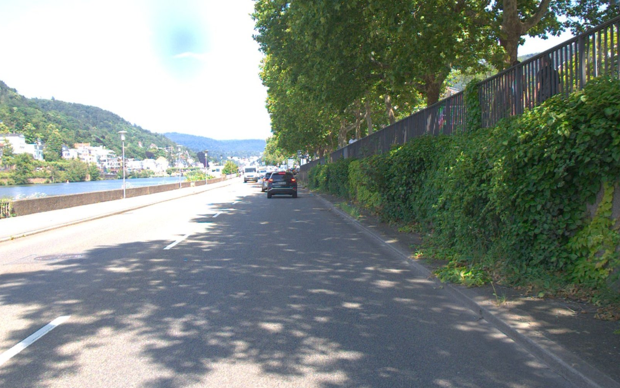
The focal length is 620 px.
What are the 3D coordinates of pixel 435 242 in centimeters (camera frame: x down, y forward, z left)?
(87, 1186, -238)

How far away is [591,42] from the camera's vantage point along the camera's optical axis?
24.0ft

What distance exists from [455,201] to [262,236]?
577cm

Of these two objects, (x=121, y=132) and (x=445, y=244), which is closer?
(x=445, y=244)

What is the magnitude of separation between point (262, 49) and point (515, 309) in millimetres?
26304

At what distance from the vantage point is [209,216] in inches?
851

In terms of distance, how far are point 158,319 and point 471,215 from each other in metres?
5.10

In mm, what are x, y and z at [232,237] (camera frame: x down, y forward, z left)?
(971, 14674, 1839)

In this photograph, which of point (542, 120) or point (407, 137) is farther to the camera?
point (407, 137)

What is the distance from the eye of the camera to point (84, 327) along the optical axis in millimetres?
6079

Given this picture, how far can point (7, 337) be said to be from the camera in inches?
229

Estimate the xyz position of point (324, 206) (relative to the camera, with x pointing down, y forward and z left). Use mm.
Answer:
(549, 28190, -670)

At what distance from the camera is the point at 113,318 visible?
6495mm

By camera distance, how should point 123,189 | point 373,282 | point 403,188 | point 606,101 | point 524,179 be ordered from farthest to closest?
point 123,189 → point 403,188 → point 373,282 → point 524,179 → point 606,101

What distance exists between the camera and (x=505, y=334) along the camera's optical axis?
19.5 ft

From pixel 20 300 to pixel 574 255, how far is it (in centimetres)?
655

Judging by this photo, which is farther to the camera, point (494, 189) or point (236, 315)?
point (494, 189)

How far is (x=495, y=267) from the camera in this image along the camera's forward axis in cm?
821

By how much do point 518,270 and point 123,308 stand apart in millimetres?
4768

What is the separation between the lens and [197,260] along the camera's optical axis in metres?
10.8

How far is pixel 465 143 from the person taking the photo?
1045 centimetres

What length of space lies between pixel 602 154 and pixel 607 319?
149 centimetres

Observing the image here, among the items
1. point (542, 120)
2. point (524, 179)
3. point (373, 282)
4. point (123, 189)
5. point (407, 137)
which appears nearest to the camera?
point (542, 120)
